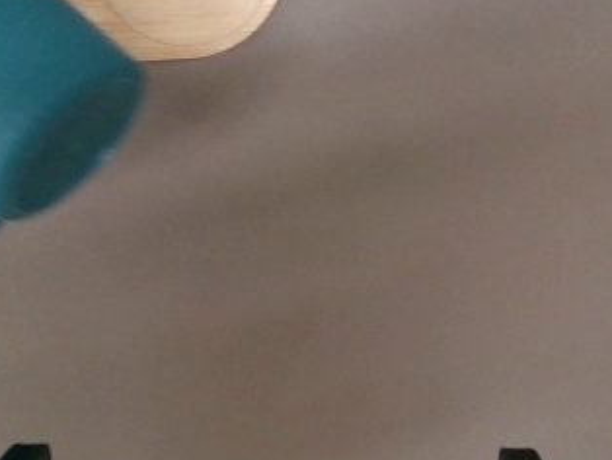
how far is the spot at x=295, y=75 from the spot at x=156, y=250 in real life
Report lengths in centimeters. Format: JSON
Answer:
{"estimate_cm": 16.3}
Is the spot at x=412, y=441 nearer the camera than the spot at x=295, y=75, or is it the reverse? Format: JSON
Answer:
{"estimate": "spot at x=295, y=75"}
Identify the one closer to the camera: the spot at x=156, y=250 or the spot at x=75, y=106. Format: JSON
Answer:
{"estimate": "spot at x=75, y=106"}
